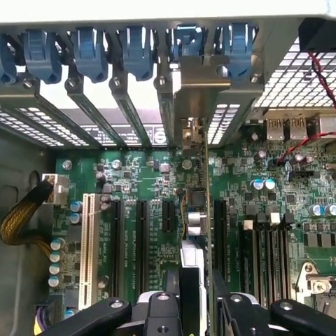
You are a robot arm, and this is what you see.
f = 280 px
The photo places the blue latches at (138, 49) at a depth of 4.3 in.
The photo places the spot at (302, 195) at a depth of 8.6 in.
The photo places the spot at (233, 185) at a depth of 8.8 in.
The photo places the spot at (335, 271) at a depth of 8.2 in.
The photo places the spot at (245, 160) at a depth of 8.9 in.
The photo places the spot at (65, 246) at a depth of 8.7 in.
